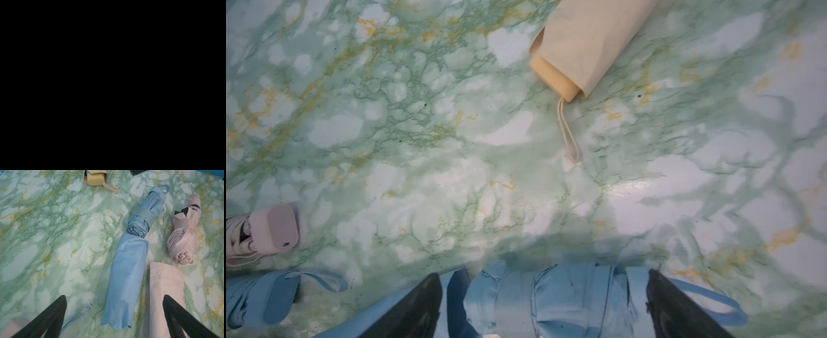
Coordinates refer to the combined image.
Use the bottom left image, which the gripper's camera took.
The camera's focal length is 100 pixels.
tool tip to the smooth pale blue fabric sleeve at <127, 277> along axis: 7.2cm.
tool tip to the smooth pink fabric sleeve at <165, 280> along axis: 8.1cm.
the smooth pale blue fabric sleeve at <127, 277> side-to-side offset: Right: 2.6cm.
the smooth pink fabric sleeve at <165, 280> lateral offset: Right: 10.4cm.
